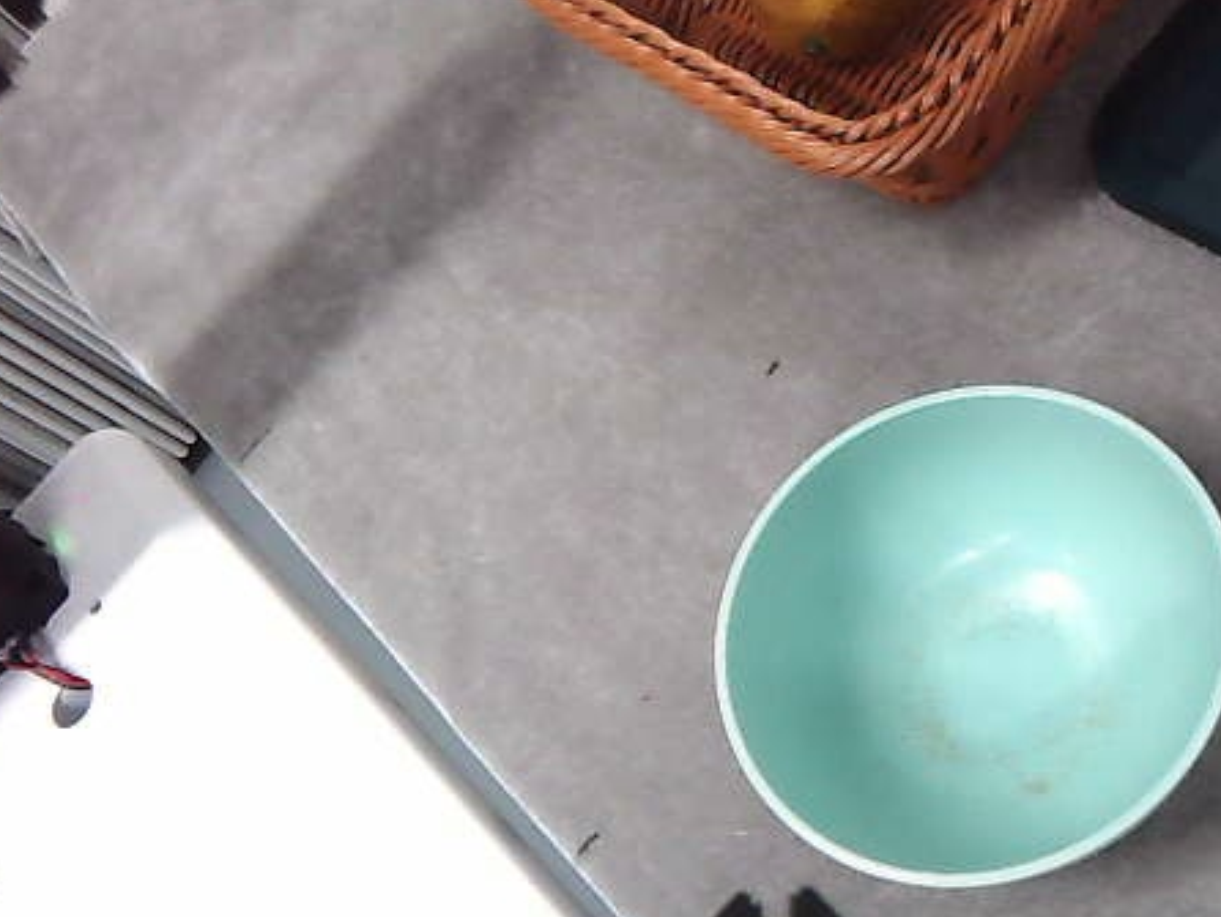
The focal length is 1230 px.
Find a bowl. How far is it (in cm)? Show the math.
Position in the image: (981, 611)
Endpoints: (977, 387), (977, 882)
Size in the image = 882 - 387 = 495 px
Actual size: about 12.1 cm
Depth = focal length * actual size / size in the image = 1230 * 12.1 / 495 = 30.1 cm
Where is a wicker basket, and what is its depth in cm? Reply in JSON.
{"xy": [907, 121], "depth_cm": 32.2}
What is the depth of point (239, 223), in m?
0.512
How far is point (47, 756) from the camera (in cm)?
44.9
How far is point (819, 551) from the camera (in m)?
0.324
